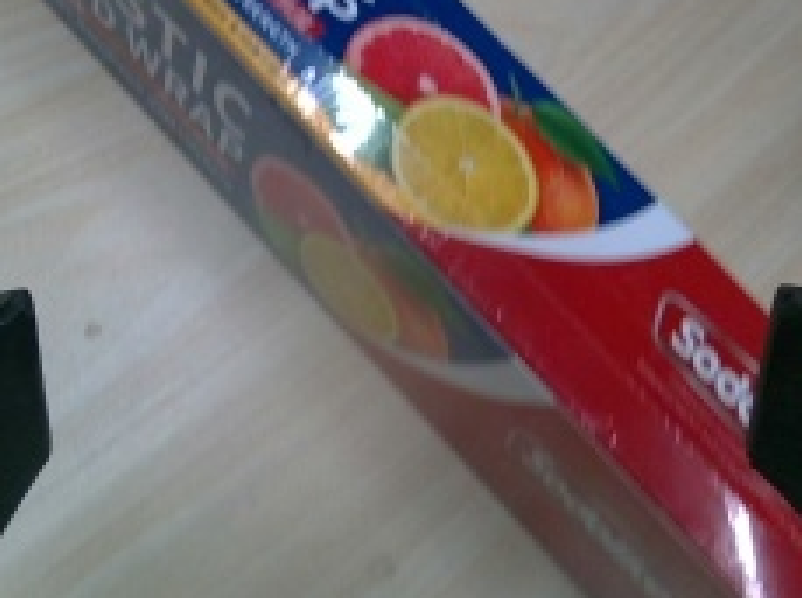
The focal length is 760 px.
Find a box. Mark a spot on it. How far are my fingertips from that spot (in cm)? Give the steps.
Where the fingertips would meet: at (387, 320), depth ≈ 11.4 cm
Box: at (509, 274), depth ≈ 14.3 cm
Ahead = object depth - fingertip depth = 14.3 - 11.4 = 2.9 cm
Right of the fingertips ≈ 2.6 cm
Down from the fingertips ≈ -0.7 cm
Distance = sqrt(ahead^2 + right^2 + down^2) = sqrt(2.9^2 + 2.6^2 + (-0.7)^2) = 4.0 cm
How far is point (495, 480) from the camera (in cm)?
17.7
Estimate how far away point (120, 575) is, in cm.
15.7
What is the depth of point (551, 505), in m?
0.163
